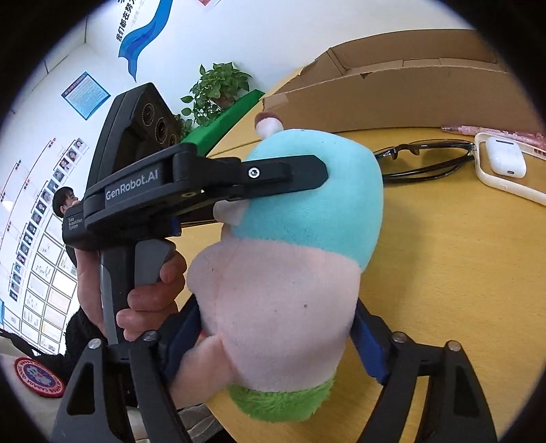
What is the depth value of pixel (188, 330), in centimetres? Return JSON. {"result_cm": 8.1}
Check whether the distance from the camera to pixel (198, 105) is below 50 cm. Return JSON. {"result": false}
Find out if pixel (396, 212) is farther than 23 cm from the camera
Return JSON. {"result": false}
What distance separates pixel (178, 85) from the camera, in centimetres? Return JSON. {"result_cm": 129.8}
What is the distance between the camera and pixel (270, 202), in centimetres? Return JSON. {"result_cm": 9.1}
